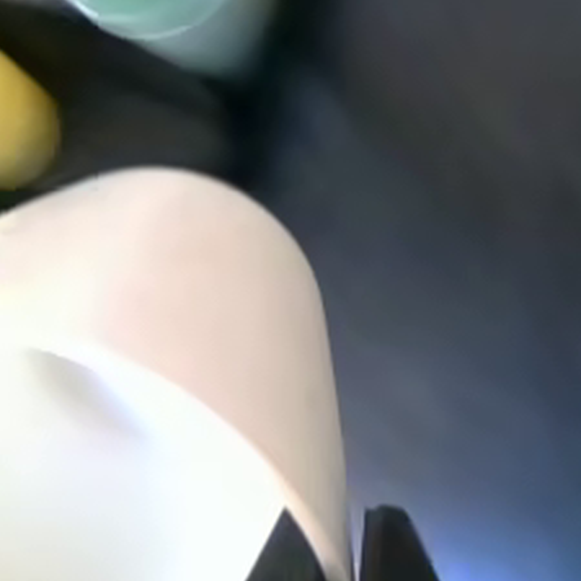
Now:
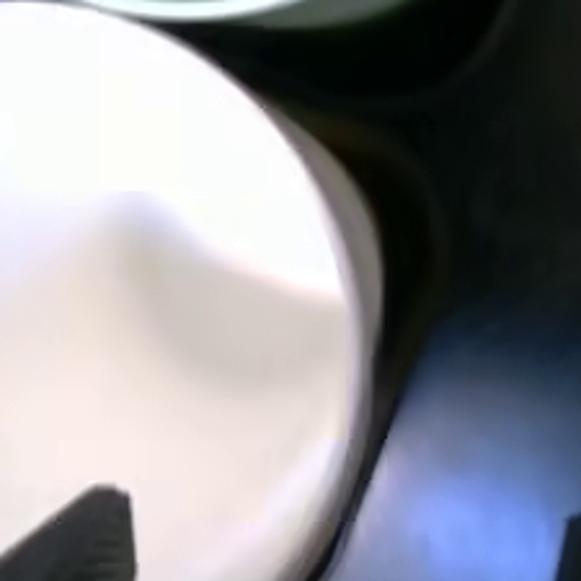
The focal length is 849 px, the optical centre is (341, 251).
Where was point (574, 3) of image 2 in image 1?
[318, 65]
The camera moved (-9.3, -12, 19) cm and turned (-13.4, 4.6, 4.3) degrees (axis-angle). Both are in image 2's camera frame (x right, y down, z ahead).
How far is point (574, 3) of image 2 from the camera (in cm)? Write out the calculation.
Same point in image 1: (318, 65)
Lens distortion: small
Without the rotation = (318, 65) rotated by (13.4, -4.6, -4.3) degrees = (221, -155)
Shift in x = 221 - 574 = -353 px
Pixels from centre = 221 - 341 = -120 px
Depth = (focal length * move right - pixels from centre * move ahead) / shift = (849 * (-9.3) - (-120) * 19) / (-353) = (-7895.7 - (-2280)) / (-353) = -5615.7 / (-353) = 15.9 cm
